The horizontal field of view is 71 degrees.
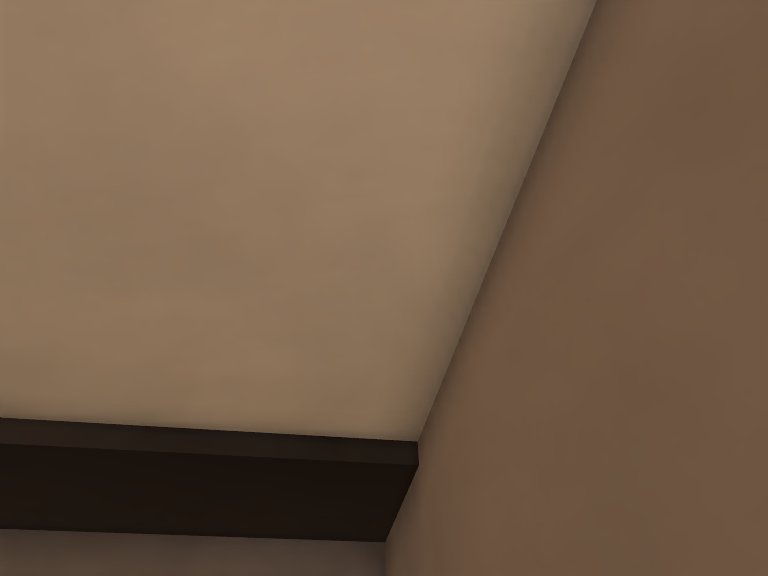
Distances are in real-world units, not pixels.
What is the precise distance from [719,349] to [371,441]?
33.8cm

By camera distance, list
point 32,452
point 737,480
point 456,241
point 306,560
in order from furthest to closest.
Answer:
point 306,560 > point 32,452 > point 456,241 > point 737,480

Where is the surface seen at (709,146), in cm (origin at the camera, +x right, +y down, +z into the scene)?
(7.7, -3.3, 12.8)

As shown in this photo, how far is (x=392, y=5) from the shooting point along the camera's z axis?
192 mm

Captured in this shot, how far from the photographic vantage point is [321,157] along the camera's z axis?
0.782 feet

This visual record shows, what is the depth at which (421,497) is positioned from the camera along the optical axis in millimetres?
402

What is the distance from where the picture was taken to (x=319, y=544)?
54.0 centimetres

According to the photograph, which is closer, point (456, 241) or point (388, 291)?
point (456, 241)

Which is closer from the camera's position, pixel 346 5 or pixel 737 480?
pixel 737 480

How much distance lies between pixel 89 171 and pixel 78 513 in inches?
14.87

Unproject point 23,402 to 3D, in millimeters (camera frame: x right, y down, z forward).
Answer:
(-256, 81, 383)

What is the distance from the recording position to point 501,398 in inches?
9.92

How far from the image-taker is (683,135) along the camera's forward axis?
138 mm

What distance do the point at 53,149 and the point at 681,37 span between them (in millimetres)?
239

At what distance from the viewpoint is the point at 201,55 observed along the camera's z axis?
20.5cm

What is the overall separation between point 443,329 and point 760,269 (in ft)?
0.737

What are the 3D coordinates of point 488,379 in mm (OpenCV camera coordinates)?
(53, 46, 273)

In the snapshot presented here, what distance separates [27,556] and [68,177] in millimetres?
431

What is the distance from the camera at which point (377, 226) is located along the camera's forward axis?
268 millimetres

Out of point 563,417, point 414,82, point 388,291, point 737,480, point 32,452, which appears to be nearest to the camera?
point 737,480

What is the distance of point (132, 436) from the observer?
40.3cm

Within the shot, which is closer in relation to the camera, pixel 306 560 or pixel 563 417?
pixel 563 417

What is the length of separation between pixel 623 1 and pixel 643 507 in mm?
153
